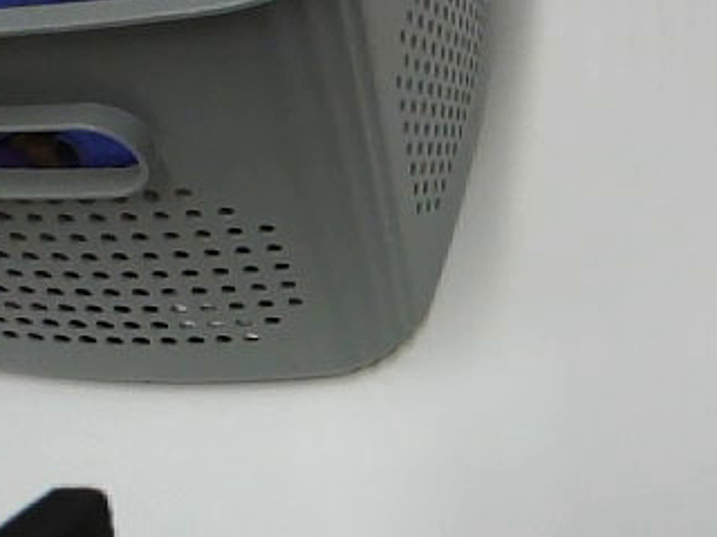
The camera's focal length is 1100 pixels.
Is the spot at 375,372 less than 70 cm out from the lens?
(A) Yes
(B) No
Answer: A
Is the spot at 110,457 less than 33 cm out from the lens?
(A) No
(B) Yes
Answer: A
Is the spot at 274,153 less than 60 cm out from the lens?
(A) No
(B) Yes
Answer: B
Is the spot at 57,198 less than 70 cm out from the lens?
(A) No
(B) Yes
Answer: B
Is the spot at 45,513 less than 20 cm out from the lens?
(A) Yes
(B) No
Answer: A
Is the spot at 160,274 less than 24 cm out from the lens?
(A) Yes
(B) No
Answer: B
